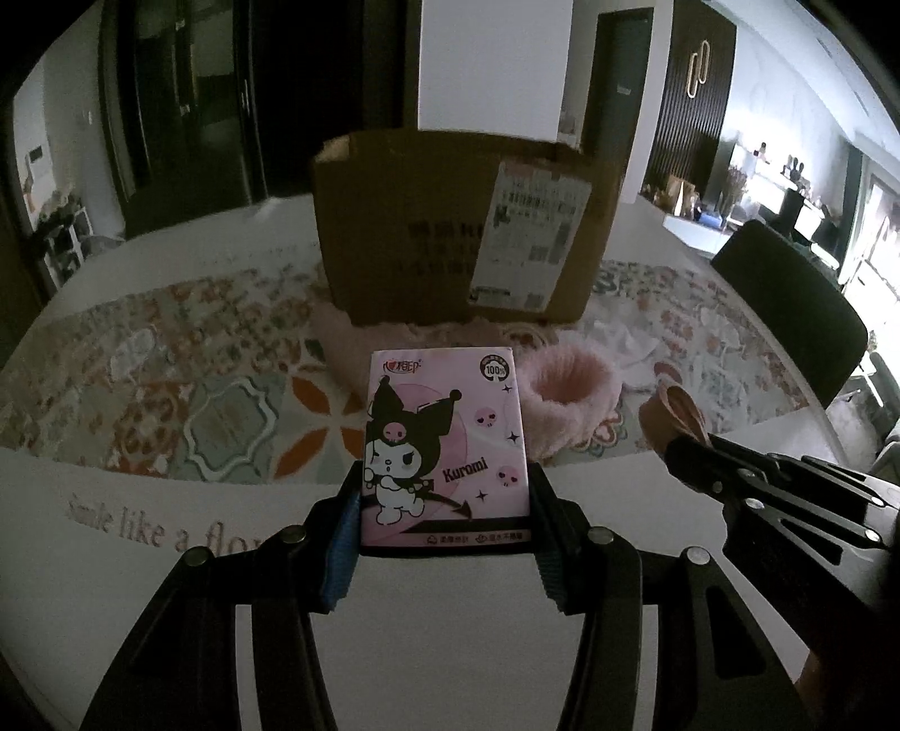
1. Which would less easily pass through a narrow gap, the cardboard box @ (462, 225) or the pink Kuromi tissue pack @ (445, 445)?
the cardboard box
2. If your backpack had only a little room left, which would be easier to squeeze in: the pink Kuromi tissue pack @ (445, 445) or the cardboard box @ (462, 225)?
the pink Kuromi tissue pack
